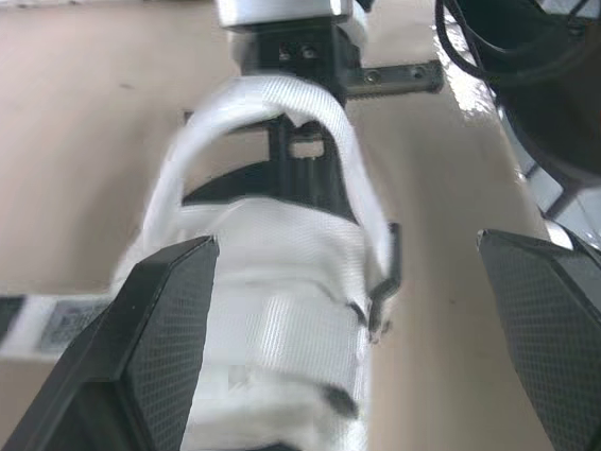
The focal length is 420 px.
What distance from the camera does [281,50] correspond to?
0.170 metres

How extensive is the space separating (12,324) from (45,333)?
0.014 m

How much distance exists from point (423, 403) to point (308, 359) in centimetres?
8.8

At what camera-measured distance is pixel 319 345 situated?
4.68 inches

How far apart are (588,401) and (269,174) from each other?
14.6cm

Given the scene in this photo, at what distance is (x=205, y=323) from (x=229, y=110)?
0.071 metres

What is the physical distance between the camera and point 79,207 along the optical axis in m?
0.217

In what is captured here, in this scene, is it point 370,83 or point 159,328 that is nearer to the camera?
point 159,328

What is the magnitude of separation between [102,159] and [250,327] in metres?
0.164

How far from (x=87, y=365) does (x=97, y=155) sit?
20.6cm

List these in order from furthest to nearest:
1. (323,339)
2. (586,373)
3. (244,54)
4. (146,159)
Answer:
1. (146,159)
2. (244,54)
3. (323,339)
4. (586,373)

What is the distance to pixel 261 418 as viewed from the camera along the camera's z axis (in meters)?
0.113

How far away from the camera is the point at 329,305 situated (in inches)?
5.11

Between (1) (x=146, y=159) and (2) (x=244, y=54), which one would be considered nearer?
(2) (x=244, y=54)

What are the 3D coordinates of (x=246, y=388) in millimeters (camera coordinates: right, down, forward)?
(-14, 44, 114)

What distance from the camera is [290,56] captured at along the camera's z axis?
170 millimetres

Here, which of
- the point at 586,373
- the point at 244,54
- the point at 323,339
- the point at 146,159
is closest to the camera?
the point at 586,373

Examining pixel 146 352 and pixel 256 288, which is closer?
pixel 146 352

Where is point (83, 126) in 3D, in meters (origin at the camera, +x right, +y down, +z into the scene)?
(-0.128, -0.058, 0.250)

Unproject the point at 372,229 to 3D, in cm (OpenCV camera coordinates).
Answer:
(2.4, 0.1, 14.3)

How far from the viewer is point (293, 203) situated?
0.542 ft

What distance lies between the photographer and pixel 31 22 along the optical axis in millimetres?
306

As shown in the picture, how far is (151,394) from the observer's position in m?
0.065
